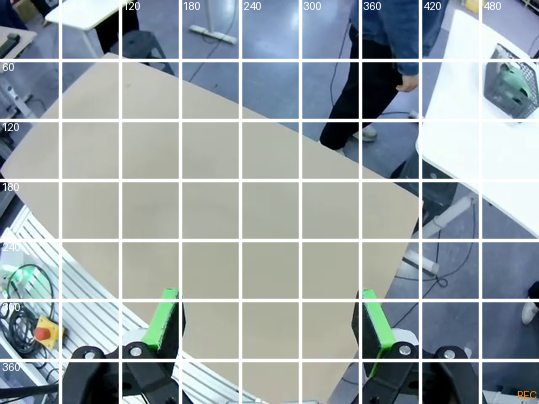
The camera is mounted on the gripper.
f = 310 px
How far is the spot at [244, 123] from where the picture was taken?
Approximately 80.1 centimetres
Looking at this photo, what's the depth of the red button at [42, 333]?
Approximately 60.1 centimetres
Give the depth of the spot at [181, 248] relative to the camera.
Approximately 66.5 centimetres
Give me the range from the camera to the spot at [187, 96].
Approximately 83.9 centimetres
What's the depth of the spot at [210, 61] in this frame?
Approximately 213.9 centimetres
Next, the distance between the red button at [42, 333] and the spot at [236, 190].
Approximately 66.2 centimetres
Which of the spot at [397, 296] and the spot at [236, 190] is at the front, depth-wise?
The spot at [236, 190]
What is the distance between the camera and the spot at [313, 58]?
Approximately 216.5 centimetres
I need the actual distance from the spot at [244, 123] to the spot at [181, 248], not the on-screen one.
Approximately 37.2 centimetres
